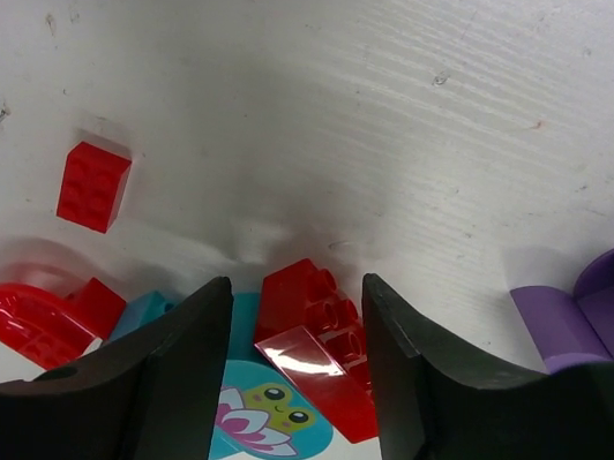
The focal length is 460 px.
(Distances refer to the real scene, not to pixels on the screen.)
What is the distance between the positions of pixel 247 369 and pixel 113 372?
2.92 inches

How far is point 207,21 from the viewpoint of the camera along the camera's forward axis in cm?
11.7

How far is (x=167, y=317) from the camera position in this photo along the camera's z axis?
0.350 ft

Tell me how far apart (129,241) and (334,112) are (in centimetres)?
8.4

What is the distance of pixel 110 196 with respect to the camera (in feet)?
0.456

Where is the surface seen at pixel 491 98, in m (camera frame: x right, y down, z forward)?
(0.051, -0.037, 0.126)

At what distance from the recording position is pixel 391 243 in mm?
156

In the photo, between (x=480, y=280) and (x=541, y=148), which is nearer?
(x=541, y=148)

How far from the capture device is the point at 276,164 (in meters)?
0.140

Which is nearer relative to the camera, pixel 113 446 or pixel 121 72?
pixel 113 446

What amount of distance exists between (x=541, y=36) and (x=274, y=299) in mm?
108

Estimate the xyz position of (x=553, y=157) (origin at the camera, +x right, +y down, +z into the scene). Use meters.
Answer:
(0.074, -0.022, 0.135)

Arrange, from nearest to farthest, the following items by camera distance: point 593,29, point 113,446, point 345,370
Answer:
1. point 113,446
2. point 593,29
3. point 345,370

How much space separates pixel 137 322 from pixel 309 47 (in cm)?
10.8

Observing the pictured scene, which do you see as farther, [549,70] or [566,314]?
[566,314]

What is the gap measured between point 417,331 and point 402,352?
0.50 inches

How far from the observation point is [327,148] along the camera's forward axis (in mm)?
136

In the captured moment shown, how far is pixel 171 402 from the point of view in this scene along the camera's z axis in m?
0.087

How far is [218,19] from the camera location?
0.117 metres

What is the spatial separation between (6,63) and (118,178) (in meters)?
0.042

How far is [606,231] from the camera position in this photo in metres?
0.150

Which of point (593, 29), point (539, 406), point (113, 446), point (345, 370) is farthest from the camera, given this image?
point (345, 370)

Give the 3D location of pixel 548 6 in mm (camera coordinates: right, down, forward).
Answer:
(61, -56, 112)
